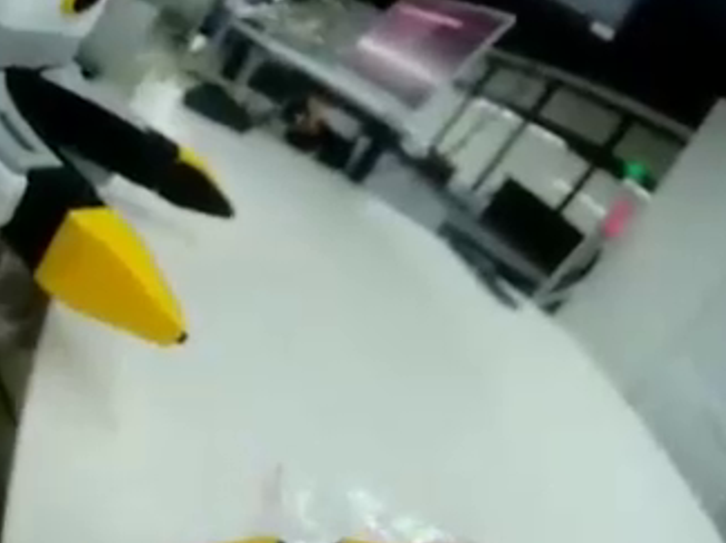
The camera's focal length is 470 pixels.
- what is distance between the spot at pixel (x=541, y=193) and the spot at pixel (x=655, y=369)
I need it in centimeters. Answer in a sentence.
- As the crow flies, the spot at pixel (x=541, y=193) to the spot at pixel (x=655, y=369) is 208.8 cm.
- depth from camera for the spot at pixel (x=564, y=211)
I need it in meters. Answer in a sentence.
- The spot at pixel (x=564, y=211) lies at roughly 3.832 m from the camera.
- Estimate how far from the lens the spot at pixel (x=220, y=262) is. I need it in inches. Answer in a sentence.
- The z-distance from the camera to the spot at pixel (x=220, y=262) is 10.6 in.
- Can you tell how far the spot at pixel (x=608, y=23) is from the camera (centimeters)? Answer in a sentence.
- The spot at pixel (x=608, y=23) is at a depth of 54.7 cm.
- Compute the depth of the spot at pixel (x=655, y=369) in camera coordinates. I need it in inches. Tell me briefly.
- The spot at pixel (x=655, y=369) sits 92.6 in from the camera.
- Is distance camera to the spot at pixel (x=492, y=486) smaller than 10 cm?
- no
